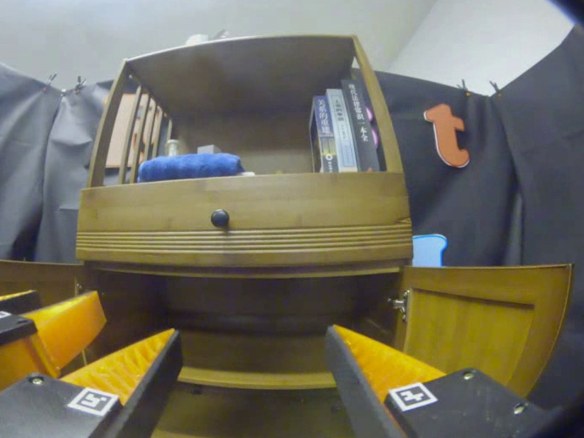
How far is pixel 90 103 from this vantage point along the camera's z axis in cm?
80.4

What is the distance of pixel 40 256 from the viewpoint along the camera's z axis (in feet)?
1.662

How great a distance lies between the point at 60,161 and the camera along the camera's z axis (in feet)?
2.089

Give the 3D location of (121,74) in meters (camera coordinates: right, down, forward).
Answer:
(-0.438, -0.450, 0.526)

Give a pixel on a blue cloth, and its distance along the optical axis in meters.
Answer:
(190, 165), 0.416 meters

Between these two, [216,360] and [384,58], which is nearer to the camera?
[216,360]

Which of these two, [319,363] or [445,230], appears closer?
[319,363]

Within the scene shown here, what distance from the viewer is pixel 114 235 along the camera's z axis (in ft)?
1.151

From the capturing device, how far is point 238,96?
0.774 metres

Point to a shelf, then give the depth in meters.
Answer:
(258,366), 0.431 meters

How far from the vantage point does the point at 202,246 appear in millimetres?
356

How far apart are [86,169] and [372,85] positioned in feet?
2.918

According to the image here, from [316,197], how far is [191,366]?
0.402m

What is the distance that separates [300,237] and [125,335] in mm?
422

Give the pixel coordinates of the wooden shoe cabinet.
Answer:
(245, 225)

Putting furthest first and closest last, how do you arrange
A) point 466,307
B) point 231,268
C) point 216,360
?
point 216,360 → point 231,268 → point 466,307

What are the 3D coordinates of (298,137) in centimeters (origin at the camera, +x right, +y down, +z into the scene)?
(2.8, -29.8, 84.4)

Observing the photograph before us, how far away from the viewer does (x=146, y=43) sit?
59.20 inches

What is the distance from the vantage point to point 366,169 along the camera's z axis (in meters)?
0.523

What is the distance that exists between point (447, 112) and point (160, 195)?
45.73 inches
